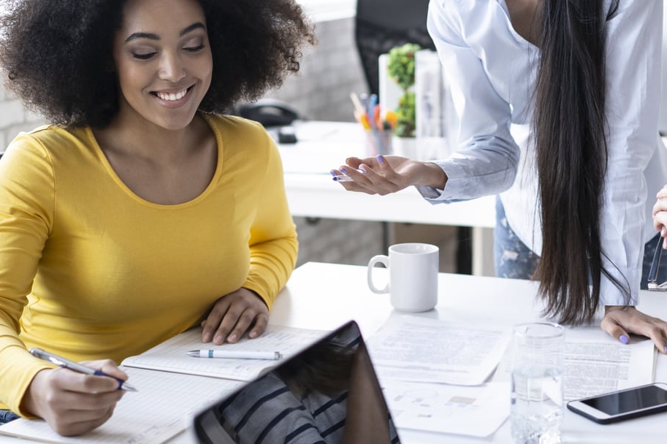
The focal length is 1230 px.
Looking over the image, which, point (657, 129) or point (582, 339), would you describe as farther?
point (657, 129)

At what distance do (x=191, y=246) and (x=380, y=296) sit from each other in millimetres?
341

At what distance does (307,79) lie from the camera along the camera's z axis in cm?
478

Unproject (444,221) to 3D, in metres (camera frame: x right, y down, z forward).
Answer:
(0.28, 0.00, 3.05)

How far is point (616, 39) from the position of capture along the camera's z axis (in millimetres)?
2112

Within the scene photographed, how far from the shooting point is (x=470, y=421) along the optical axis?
1.52 metres

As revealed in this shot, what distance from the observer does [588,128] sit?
6.78ft

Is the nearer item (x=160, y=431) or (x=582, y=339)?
(x=160, y=431)

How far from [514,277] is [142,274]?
81 cm

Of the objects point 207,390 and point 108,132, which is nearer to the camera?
point 207,390

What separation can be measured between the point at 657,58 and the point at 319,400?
3.82 feet

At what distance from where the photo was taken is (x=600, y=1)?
2109mm

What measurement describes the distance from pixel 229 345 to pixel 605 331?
1.88 feet

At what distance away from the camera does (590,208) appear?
206 cm

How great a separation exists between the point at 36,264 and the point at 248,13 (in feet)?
2.05

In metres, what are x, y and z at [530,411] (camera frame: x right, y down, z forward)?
(0.23, 0.23, 1.45)

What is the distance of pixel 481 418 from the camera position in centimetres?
153

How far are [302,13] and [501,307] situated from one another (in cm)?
68

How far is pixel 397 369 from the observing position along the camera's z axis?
68.2 inches

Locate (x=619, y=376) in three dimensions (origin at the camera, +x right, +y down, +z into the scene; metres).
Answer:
(0.39, 0.21, 1.67)

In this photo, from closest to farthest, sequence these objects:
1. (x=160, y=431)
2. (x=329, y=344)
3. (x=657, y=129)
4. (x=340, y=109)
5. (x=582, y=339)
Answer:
1. (x=329, y=344)
2. (x=160, y=431)
3. (x=582, y=339)
4. (x=657, y=129)
5. (x=340, y=109)

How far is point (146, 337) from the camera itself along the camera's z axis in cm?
197

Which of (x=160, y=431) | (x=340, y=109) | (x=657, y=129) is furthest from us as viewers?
(x=340, y=109)
